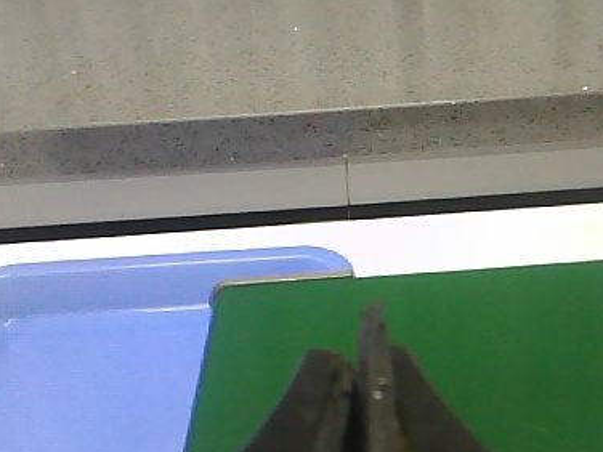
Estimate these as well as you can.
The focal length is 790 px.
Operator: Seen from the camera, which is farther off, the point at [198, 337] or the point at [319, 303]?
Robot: the point at [198, 337]
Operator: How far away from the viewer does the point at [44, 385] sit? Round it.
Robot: 49 cm
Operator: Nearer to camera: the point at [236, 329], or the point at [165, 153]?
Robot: the point at [236, 329]
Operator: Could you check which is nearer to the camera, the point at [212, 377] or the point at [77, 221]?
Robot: the point at [212, 377]
